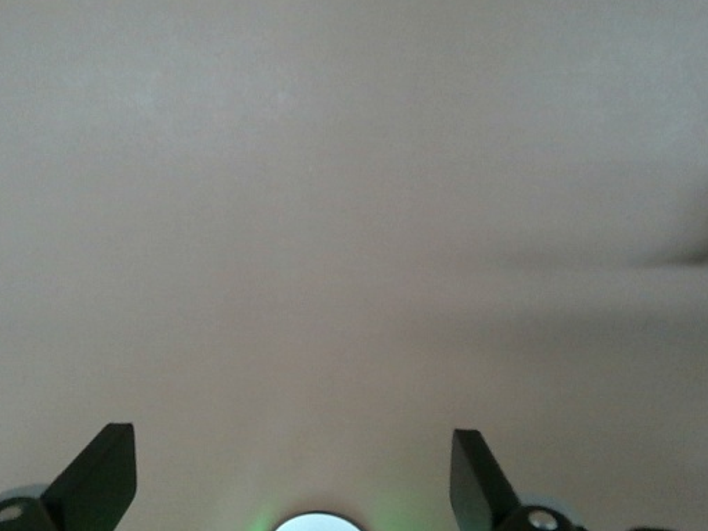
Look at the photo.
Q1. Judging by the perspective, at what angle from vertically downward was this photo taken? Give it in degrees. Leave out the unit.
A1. 12

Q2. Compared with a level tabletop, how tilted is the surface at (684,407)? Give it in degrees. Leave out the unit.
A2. 0

